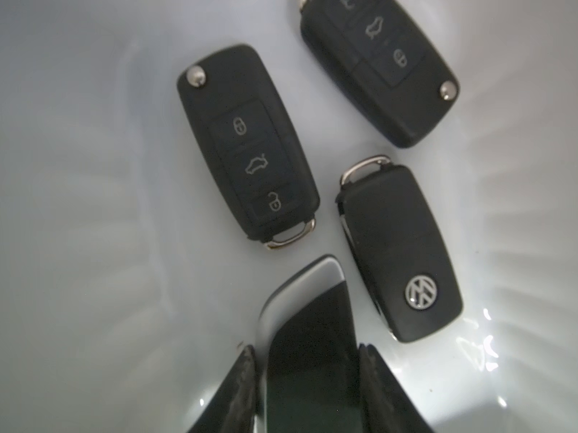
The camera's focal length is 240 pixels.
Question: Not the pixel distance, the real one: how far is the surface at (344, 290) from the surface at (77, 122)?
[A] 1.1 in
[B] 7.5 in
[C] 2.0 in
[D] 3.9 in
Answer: D

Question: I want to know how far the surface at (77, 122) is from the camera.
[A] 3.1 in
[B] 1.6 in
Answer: A

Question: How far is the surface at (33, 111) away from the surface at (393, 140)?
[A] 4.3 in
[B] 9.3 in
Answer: A

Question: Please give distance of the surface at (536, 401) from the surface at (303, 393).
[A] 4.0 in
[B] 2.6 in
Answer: A

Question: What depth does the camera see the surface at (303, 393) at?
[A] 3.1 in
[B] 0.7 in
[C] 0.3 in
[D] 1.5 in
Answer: A

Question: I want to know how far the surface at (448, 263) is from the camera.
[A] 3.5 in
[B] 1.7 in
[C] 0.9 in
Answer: A

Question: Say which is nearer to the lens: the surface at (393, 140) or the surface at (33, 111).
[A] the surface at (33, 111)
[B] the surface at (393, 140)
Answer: A

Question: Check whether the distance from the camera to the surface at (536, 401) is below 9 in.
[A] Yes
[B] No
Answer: A

